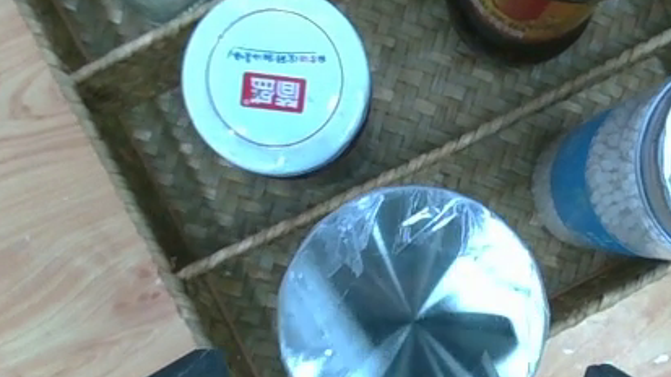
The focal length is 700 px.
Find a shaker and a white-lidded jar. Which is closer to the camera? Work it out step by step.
Shaker: pixel (413, 303), depth ≈ 17.6 cm
White-lidded jar: pixel (273, 65), depth ≈ 22.7 cm
Compare the depths: 17.6 < 22.7
Closer: shaker
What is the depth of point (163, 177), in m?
0.32
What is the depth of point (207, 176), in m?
0.32
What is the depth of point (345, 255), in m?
0.17
